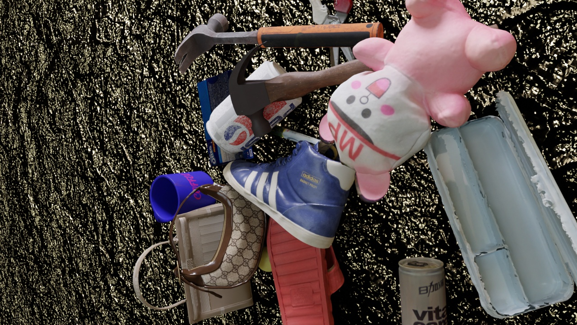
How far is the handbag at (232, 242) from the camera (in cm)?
62.5
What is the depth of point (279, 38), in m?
0.562
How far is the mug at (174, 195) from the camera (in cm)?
74.0
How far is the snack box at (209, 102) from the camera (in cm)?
70.0
